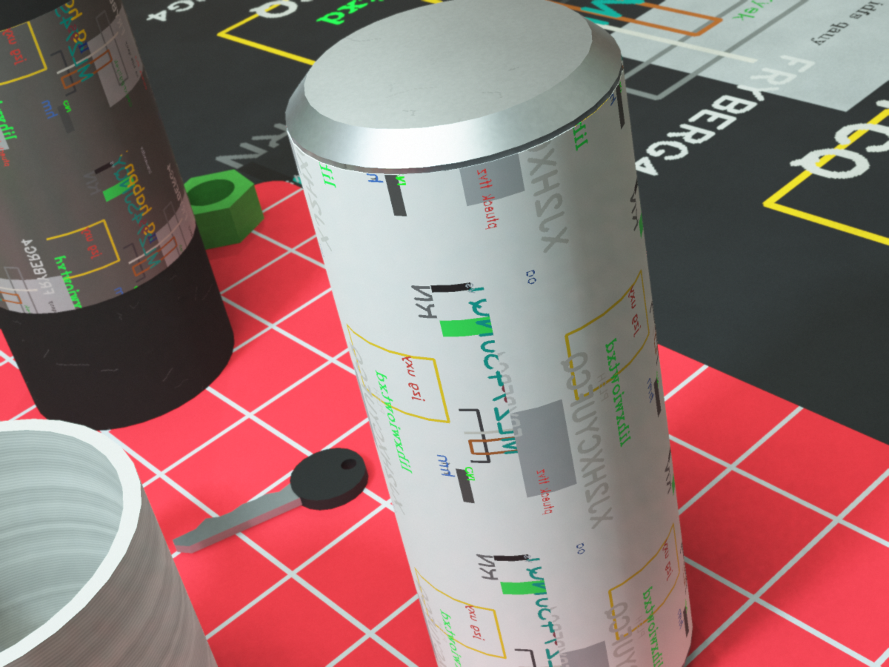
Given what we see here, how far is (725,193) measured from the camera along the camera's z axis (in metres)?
0.425

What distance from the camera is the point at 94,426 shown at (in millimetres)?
384

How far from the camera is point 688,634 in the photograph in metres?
0.278

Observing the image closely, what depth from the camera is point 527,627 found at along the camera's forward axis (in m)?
0.251

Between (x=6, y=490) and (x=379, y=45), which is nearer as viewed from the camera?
(x=379, y=45)

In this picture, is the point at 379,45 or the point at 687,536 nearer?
the point at 379,45

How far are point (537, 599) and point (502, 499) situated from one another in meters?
0.024

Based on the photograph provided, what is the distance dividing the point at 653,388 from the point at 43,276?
18.1 cm

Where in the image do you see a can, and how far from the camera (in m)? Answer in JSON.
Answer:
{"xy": [502, 327], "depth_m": 0.213}

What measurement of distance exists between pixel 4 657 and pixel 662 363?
0.201 metres

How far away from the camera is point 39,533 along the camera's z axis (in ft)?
0.881

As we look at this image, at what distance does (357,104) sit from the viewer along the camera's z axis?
0.683 feet

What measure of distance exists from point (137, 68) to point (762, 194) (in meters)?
0.187

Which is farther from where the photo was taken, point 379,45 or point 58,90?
point 58,90

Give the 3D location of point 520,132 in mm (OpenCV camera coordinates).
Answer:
(11, -28, 198)

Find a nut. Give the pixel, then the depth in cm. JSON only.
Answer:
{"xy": [224, 207], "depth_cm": 44.7}

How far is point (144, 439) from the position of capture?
0.378 meters

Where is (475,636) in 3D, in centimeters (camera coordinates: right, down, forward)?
(0.6, 5.6, 25.8)

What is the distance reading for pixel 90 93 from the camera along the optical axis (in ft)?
1.107
